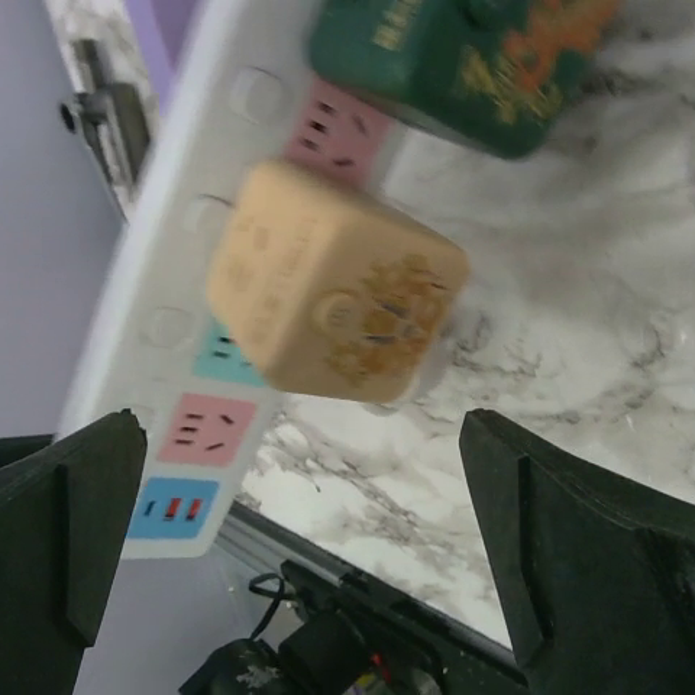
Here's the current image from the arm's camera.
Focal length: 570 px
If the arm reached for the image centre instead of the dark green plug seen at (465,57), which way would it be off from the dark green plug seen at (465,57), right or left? Left
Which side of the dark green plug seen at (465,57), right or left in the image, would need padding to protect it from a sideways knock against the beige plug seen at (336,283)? Left
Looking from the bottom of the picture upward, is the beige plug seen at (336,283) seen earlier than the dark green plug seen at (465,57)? Yes
